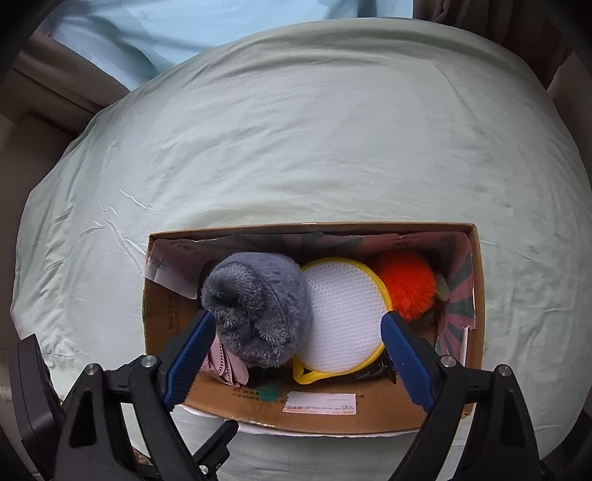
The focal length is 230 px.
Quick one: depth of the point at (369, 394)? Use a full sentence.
The z-distance from the camera to the point at (369, 394) is 17.7 centimeters.
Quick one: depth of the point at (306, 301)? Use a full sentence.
The z-distance from the camera to the point at (306, 301) is 17.8 centimeters.
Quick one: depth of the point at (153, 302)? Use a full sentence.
The z-distance from the camera to the point at (153, 302) is 20.5 centimeters.
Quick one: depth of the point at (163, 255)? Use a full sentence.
The z-distance from the camera to the point at (163, 255) is 22.2 centimeters.
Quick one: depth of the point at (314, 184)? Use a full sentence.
The z-distance from the camera to the point at (314, 184) is 27.6 centimeters.
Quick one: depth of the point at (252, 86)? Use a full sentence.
The z-distance from the camera to the point at (252, 86) is 33.4 centimeters.
